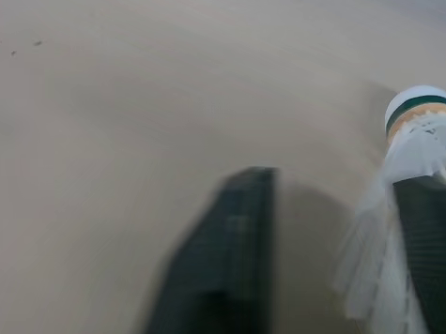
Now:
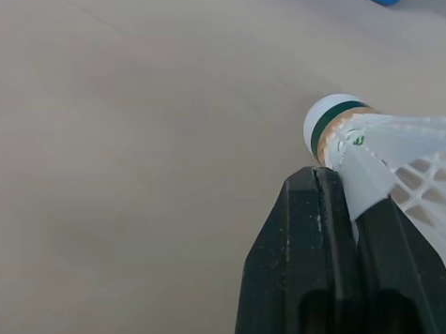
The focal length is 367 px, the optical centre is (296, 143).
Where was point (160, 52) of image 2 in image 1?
[350, 69]
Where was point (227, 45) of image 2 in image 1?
[398, 59]
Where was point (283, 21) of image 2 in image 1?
[428, 33]
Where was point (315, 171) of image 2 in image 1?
on the gripper
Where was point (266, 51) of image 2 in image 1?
[430, 61]
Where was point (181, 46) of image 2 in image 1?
[364, 63]
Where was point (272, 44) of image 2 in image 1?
[432, 55]
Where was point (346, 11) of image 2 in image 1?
out of view
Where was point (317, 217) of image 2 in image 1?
on the gripper
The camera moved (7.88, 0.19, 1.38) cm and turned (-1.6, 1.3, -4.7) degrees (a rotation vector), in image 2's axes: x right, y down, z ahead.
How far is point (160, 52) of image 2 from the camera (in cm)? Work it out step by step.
Match in image 1: (350, 69)
Lens distortion: small
Corrected for the turn = (350, 69) rotated by (1.6, -1.3, 4.7) degrees = (348, 63)
Parallax in x = 348 - 160 = 188 px
Pixels from centre = 348 - 296 = 52 px
Depth = (focal length * move right - pixels from centre * move ahead) / parallax = (367 * 7.88 - 52 * 1.38) / 188 = (2891.96 - 71.76) / 188 = 2820.2 / 188 = 15.0 cm
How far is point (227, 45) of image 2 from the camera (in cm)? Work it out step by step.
Match in image 1: (398, 59)
Lens distortion: small
Corrected for the turn = (398, 59) rotated by (1.6, -1.3, 4.7) degrees = (397, 57)
Parallax in x = 397 - 227 = 170 px
Pixels from centre = 397 - 296 = 101 px
Depth = (focal length * move right - pixels from centre * move ahead) / parallax = (367 * 7.88 - 101 * 1.38) / 170 = (2891.96 - 139.38) / 170 = 2752.58 / 170 = 16.2 cm
